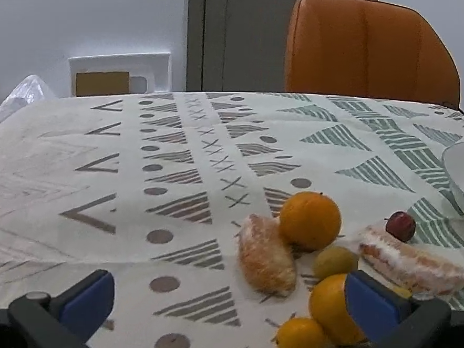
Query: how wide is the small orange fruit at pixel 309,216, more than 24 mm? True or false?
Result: true
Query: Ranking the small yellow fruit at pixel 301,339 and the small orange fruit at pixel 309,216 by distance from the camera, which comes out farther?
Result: small orange fruit
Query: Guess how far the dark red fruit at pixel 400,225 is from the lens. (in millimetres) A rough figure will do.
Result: 268
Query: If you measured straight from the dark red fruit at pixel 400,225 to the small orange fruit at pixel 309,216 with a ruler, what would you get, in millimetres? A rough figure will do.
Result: 75
